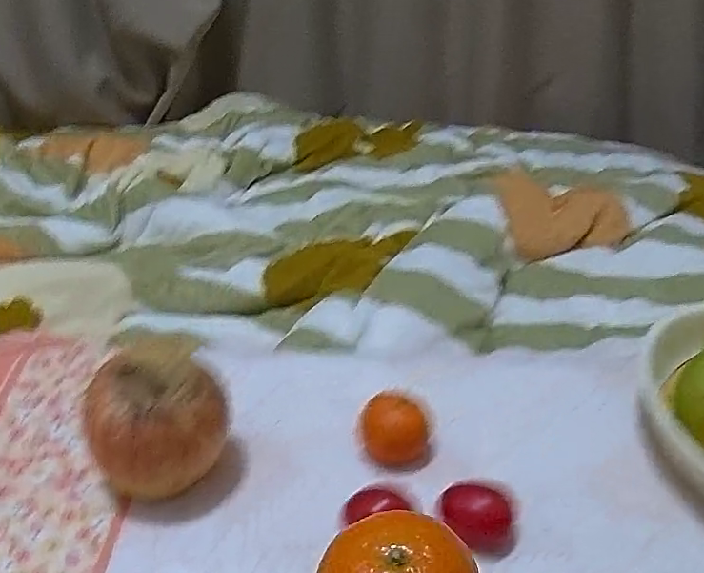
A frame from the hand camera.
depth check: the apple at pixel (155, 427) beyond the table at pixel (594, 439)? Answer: no
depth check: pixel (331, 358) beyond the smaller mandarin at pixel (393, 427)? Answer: yes
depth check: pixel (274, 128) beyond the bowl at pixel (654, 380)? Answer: yes
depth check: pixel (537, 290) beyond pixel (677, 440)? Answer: yes
